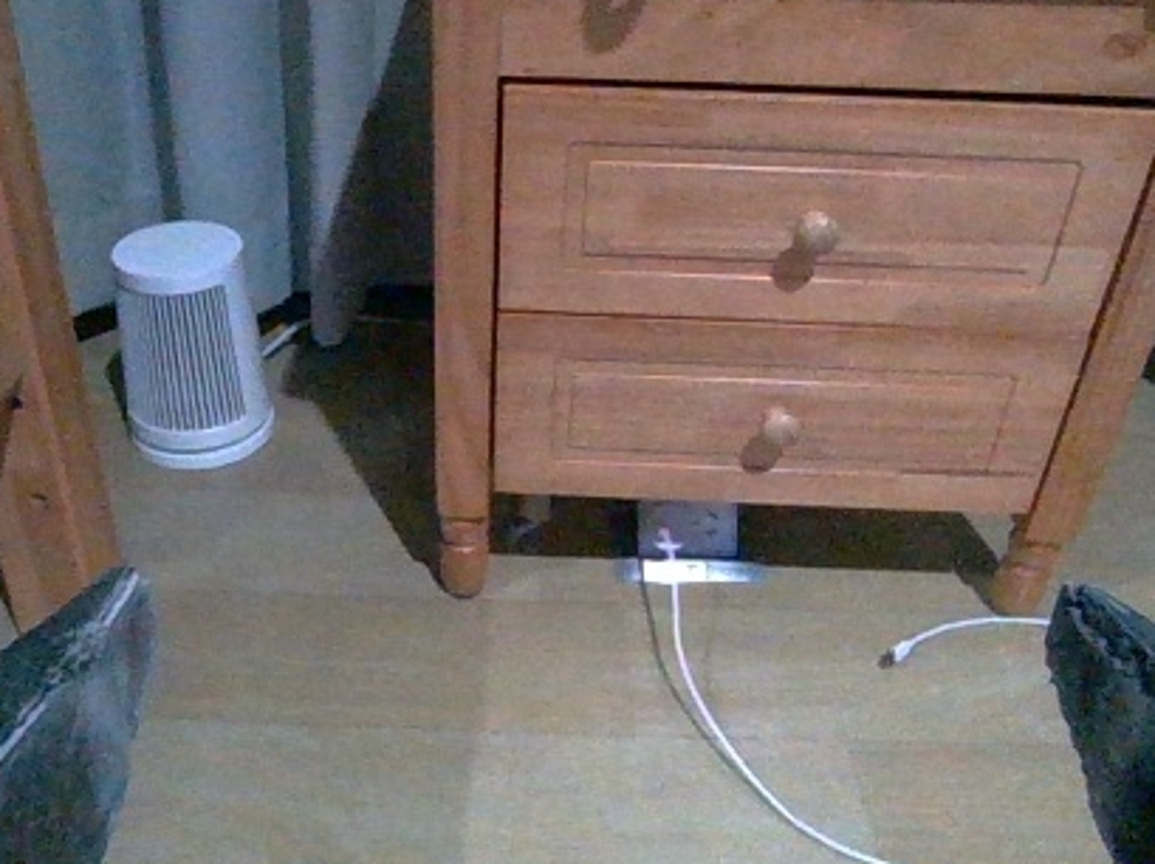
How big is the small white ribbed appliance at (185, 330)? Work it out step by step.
Actual size ≈ 22.0 cm
Endpoints: (167, 223), (209, 468)
Apparent size = √((209 - 167)² + (468 - 223)²) = 249 px
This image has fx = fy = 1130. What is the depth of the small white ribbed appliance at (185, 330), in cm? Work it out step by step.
Distance = focal length × actual size / apparent size = 1130 × 22.0 / 249 = 99.8 cm
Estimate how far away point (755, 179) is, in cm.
66.3
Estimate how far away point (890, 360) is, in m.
0.72
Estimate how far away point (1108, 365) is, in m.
0.70
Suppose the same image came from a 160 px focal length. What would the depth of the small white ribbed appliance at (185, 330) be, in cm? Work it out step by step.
Distance = focal length × actual size / apparent size = 160 × 22.0 / 249 = 14.1 cm
